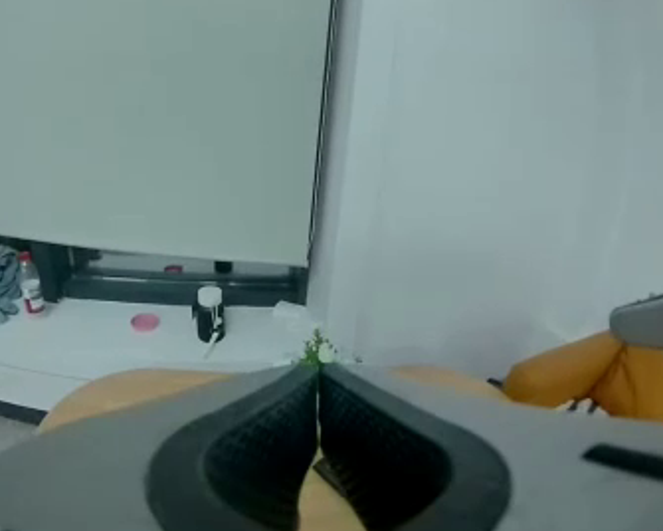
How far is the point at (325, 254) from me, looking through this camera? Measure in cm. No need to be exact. 82
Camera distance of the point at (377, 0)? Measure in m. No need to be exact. 0.53
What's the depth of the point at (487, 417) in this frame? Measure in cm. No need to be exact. 7
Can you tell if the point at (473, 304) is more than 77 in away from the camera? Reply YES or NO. NO
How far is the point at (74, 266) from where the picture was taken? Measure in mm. 922
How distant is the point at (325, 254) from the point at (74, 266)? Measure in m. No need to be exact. 0.97
